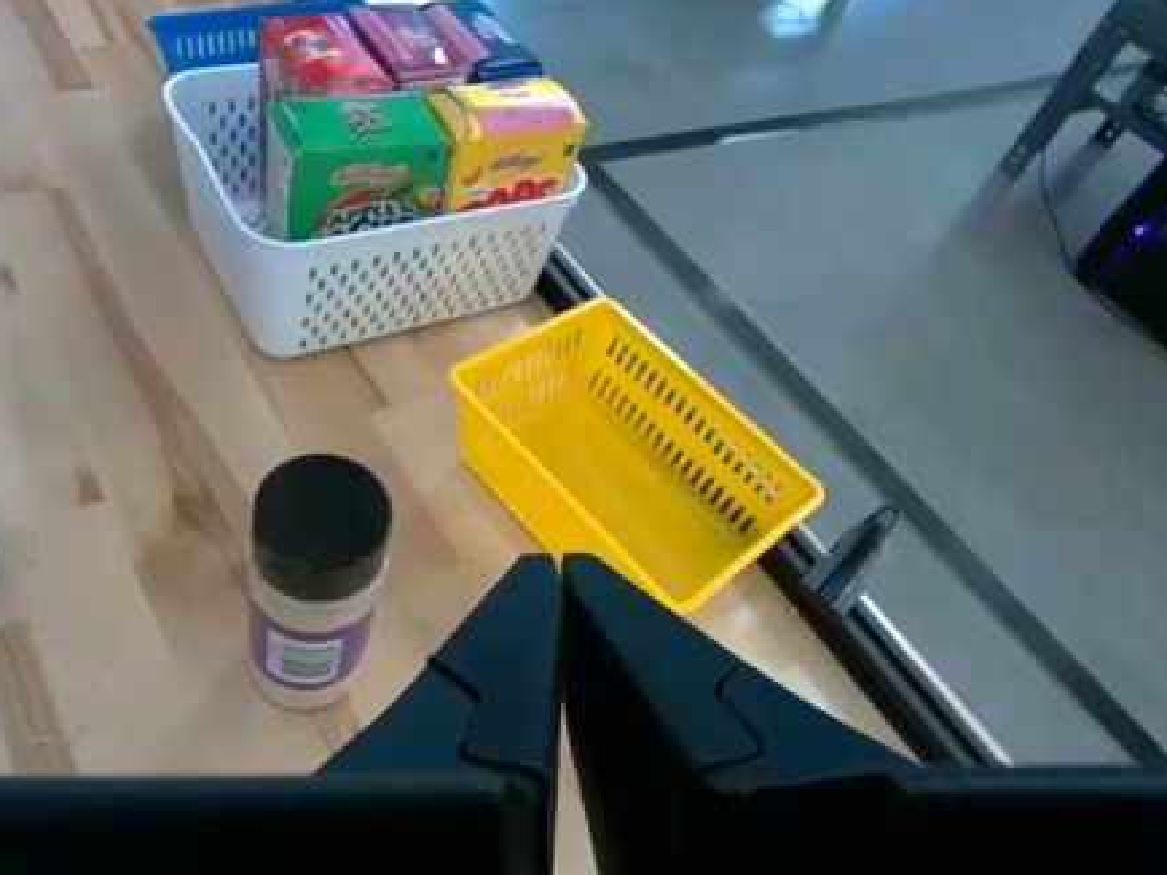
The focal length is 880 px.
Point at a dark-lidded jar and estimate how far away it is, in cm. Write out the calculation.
Pixel: (323, 505)
Edge pixels: (251, 577), (380, 586)
Size in pixels = sqrt((380 - 251)^2 + (586 - 577)^2) = 129 px
Physical size ≈ 4.2 cm
Depth = focal length * physical size / size in pixels = 880 * 4.2 / 129 = 28.7 cm
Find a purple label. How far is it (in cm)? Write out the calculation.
Pixel: (304, 658)
Edge pixels: (251, 645), (364, 651)
Size in pixels = sqrt((364 - 251)^2 + (651 - 645)^2) = 113 px
Physical size ≈ 4.1 cm
Depth = focal length * physical size / size in pixels = 880 * 4.1 / 113 = 31.9 cm
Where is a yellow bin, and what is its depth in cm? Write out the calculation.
Pixel: (645, 481)
Edge pixels: (494, 347), (741, 567)
Size in pixels = sqrt((741 - 494)^2 + (567 - 347)^2) = 331 px
Physical size ≈ 16.0 cm
Depth = focal length * physical size / size in pixels = 880 * 16.0 / 331 = 42.5 cm
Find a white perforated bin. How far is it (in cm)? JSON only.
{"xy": [342, 291], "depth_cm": 42.5}
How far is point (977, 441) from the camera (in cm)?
184.5
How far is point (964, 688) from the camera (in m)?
1.440
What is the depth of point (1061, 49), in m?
3.364
